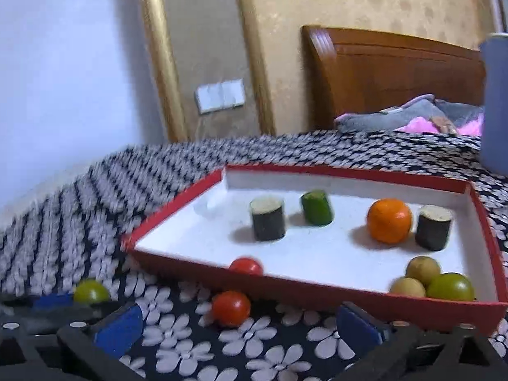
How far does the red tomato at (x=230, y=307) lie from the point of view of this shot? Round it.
roughly 8 inches

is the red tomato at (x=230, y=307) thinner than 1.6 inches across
yes

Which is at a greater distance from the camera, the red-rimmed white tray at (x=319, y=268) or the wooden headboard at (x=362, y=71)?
the wooden headboard

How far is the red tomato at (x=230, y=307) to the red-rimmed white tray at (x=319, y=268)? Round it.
roughly 3 inches

